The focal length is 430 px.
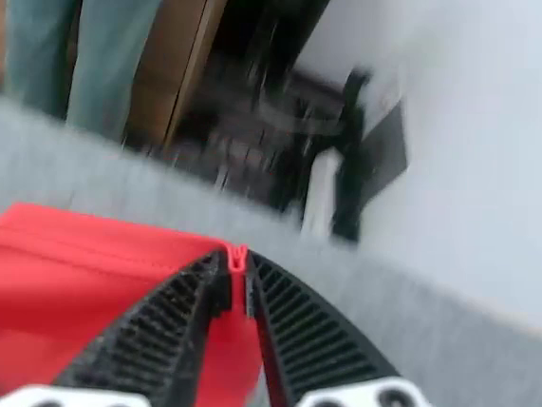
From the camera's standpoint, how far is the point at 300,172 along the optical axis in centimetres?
165.2

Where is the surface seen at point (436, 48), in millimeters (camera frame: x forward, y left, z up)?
(1372, -521, 490)

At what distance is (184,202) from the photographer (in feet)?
1.23

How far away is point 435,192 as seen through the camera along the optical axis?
1047 millimetres

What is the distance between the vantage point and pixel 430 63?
136.5cm

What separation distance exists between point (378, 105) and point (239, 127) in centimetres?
53.1

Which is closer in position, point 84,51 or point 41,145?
point 41,145

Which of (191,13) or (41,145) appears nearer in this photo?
(41,145)

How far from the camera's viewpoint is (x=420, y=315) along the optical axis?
0.41 m

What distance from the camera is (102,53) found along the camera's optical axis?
99.5cm

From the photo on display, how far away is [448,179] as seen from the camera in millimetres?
1018

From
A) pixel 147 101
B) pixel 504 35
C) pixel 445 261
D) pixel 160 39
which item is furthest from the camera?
pixel 147 101

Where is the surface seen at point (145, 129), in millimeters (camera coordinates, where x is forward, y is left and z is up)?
(1503, 438, 257)

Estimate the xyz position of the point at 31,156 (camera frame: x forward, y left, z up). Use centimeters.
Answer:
(34.3, 19.1, 3.7)

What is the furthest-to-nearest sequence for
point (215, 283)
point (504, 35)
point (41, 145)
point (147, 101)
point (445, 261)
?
point (147, 101)
point (504, 35)
point (445, 261)
point (41, 145)
point (215, 283)

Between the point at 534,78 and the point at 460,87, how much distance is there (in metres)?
0.26

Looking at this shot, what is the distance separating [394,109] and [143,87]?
82.7cm

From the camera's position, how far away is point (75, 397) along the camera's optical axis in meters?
0.07

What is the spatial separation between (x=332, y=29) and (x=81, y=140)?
177.0cm

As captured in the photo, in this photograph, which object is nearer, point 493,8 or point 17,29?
point 17,29

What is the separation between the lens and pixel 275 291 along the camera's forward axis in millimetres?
112

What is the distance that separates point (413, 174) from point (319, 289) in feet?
2.91

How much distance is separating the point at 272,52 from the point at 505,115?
1335 millimetres
